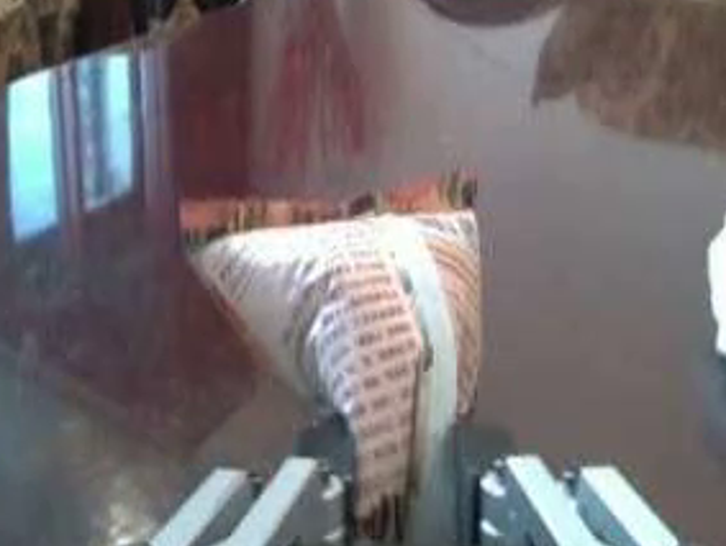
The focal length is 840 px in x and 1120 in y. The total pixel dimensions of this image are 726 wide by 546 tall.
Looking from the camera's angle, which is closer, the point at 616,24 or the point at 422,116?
the point at 422,116

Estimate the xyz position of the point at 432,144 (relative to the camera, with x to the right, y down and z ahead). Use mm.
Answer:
(39, -56, 476)

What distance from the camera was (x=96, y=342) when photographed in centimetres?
31.2

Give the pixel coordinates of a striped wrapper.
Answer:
[363, 306]

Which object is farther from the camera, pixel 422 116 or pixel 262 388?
pixel 422 116

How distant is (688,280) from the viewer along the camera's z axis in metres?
0.373

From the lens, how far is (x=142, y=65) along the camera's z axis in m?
0.551

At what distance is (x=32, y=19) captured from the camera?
0.971m

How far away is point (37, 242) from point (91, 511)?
0.493 feet

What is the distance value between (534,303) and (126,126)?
252 mm

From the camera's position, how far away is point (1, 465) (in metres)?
0.260

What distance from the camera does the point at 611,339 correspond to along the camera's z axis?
1.087ft

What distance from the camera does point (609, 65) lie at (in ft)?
2.028

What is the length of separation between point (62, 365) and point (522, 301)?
181 millimetres

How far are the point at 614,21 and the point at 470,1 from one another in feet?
0.409

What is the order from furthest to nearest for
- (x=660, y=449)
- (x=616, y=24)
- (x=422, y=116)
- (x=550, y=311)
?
(x=616, y=24)
(x=422, y=116)
(x=550, y=311)
(x=660, y=449)

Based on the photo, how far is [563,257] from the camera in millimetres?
382

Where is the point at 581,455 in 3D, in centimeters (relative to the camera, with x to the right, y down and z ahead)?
(7.0, 4.4, 27.7)
